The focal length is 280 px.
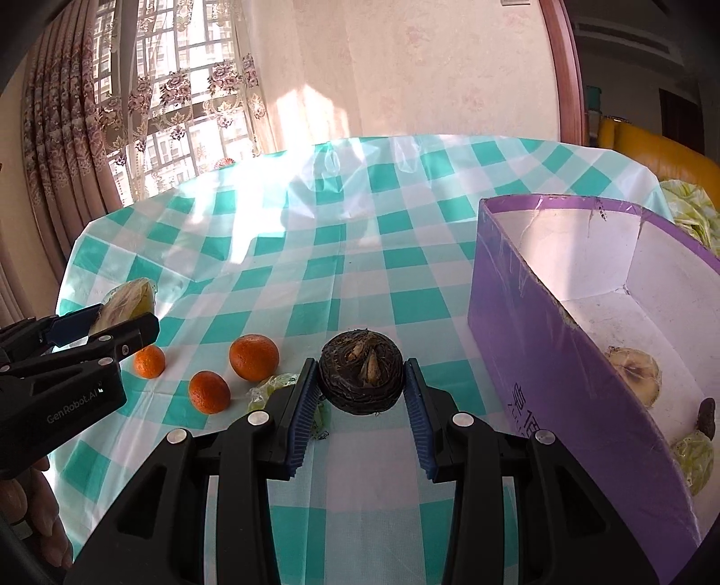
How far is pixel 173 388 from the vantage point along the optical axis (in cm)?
23.0

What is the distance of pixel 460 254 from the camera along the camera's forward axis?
14.60 inches

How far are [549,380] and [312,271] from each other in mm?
337

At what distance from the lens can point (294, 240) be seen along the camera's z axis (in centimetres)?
48.4

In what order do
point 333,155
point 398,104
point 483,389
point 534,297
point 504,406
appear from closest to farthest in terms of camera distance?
point 534,297 → point 504,406 → point 483,389 → point 333,155 → point 398,104

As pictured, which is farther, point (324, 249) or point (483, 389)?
point (324, 249)

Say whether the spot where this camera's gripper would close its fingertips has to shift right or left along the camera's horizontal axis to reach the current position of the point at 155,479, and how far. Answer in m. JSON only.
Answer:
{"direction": "left", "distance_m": 0.054}

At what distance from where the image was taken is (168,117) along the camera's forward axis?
31.29 inches

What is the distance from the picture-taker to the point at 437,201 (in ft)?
1.540

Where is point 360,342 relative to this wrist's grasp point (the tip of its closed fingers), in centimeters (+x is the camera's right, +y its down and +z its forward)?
(-0.2, -1.8, -1.6)

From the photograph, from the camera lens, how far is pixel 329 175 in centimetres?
50.9

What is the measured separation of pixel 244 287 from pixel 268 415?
1.130ft

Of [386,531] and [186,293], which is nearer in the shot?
[386,531]

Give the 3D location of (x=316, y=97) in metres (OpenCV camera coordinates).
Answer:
(-0.169, -0.742, 0.821)

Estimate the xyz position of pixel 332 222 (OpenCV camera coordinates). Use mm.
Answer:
(-55, -142, 506)

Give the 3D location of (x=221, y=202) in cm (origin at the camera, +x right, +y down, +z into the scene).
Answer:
(-30.0, -20.6, 51.5)

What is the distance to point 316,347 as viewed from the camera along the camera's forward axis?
26.0 cm

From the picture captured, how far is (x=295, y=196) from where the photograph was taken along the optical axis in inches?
20.36

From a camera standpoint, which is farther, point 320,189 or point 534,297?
point 320,189

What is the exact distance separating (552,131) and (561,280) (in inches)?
22.48

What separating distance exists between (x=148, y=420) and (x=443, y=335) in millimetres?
306

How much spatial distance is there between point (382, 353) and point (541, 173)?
47.2 cm

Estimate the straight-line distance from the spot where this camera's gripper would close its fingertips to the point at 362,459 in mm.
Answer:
78

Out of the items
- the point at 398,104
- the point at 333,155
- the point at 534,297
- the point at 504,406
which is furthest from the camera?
the point at 398,104

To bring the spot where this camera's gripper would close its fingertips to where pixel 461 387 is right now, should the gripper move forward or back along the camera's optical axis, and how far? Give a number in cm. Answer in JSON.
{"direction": "forward", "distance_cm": 6.8}

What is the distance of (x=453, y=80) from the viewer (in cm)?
62.3

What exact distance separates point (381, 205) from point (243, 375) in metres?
0.395
